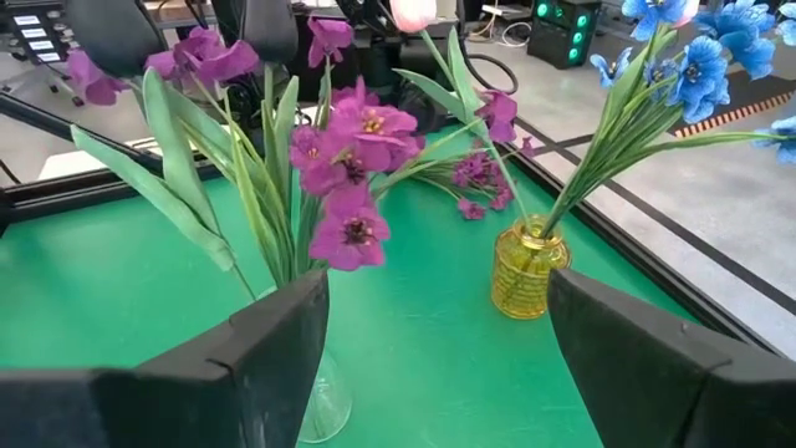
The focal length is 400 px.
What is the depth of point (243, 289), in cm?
45.5
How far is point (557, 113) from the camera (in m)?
2.57
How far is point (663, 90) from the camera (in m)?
0.26
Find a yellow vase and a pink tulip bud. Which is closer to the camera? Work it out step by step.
Yellow vase: at (529, 255), depth: about 36.8 cm
Pink tulip bud: at (411, 18), depth: about 28.3 cm
Depths: 28.3 < 36.8
Closer to the camera: pink tulip bud
